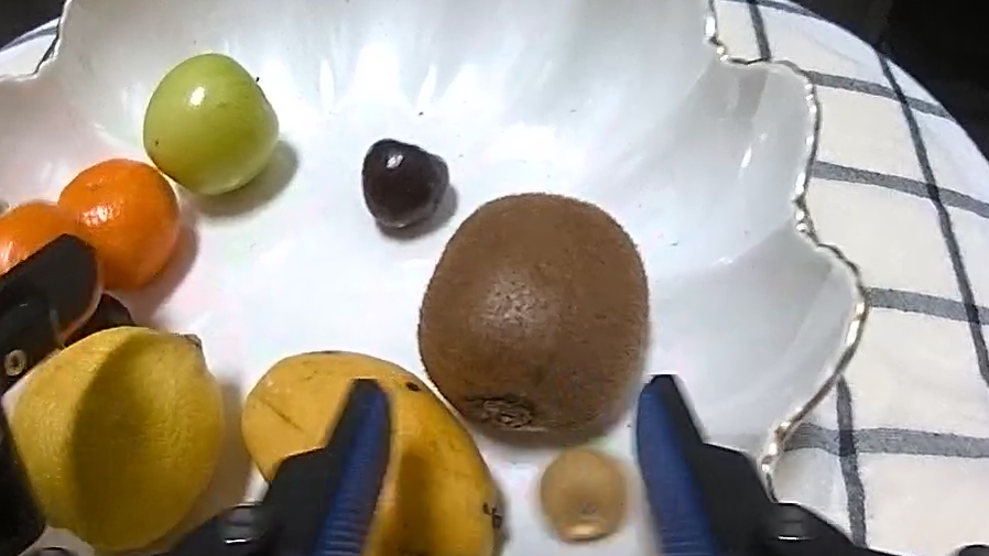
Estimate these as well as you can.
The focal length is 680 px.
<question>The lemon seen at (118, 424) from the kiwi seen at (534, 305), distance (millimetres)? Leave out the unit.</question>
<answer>105</answer>
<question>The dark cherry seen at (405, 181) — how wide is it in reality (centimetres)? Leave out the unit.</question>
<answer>2.7</answer>
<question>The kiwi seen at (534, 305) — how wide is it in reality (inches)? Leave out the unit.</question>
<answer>2.2</answer>
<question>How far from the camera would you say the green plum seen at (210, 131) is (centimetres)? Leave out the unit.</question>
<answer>20.7</answer>
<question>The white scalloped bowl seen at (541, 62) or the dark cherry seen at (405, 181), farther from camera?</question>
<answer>white scalloped bowl</answer>
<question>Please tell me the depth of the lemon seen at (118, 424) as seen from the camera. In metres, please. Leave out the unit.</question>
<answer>0.139</answer>
